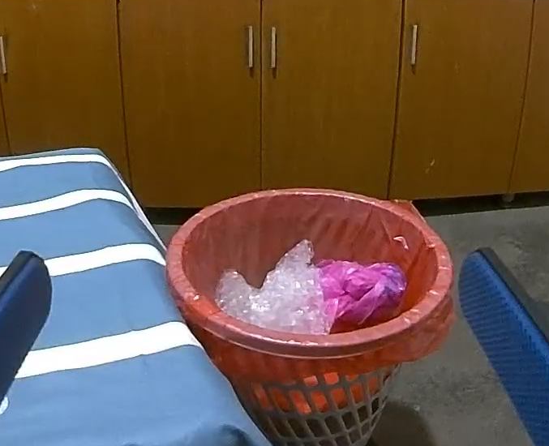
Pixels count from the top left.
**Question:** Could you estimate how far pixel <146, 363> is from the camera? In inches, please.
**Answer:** The depth is 14.0 inches.

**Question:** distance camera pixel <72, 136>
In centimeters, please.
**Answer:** Estimated at 132.5 centimeters.

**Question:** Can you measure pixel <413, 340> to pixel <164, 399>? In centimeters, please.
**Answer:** Roughly 20.8 centimeters.

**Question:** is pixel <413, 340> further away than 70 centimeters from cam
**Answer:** no

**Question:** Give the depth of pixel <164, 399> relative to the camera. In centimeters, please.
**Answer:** Maybe 32.7 centimeters.

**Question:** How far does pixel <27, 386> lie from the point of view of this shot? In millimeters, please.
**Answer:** About 319 millimeters.

